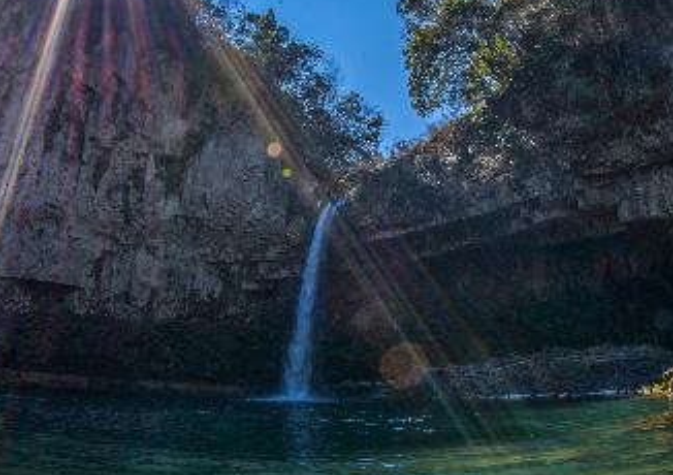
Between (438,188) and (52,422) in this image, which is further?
(438,188)

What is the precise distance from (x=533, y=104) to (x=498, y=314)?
8168mm

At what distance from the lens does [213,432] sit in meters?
14.2

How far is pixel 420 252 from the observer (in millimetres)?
29811

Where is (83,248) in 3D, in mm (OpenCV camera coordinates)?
(-9690, 430, 28247)

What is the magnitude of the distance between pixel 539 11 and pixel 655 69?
15.2 ft

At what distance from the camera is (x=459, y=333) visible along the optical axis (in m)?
30.4

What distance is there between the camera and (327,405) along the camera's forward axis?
875 inches

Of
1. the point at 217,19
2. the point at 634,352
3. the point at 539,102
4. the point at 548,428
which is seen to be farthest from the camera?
the point at 217,19

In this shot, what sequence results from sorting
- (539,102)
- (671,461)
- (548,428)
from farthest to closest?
(539,102) → (548,428) → (671,461)

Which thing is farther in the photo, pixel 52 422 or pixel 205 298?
pixel 205 298

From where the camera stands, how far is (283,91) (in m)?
42.3

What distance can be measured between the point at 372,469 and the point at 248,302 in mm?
21696

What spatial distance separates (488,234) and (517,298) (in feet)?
10.4

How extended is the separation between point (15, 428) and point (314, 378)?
17293mm

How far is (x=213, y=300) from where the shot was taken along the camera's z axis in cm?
3033

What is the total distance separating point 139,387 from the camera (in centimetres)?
2897

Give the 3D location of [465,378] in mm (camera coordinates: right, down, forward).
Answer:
(4051, 4491, 24358)

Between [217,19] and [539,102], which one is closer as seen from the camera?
[539,102]

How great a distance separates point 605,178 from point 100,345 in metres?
19.8

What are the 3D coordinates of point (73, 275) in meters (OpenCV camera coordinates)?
(-10.01, 1.45, 28.00)

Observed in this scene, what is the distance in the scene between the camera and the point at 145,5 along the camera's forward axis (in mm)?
31739

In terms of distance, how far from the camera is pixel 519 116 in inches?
1129
